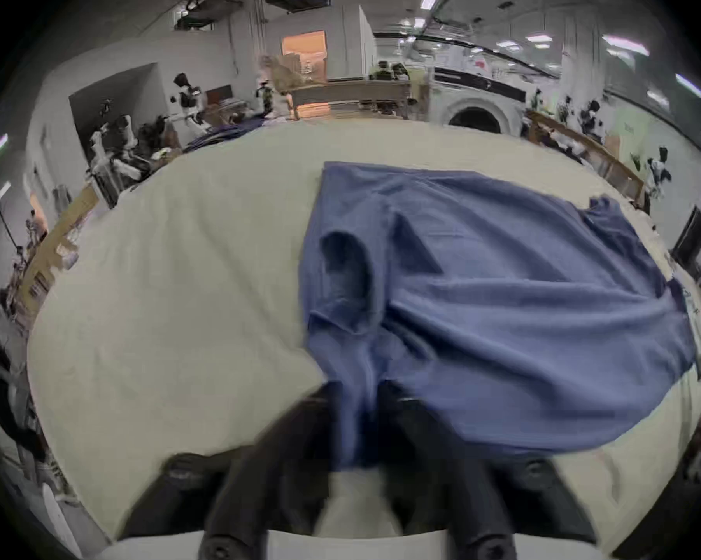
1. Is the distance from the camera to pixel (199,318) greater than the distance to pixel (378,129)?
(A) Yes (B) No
B
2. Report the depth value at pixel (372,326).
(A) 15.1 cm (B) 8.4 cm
A
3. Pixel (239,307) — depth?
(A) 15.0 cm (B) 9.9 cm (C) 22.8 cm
A
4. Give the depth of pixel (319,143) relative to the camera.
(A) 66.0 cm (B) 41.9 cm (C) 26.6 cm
B
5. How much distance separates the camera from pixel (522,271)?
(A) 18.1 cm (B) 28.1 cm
A
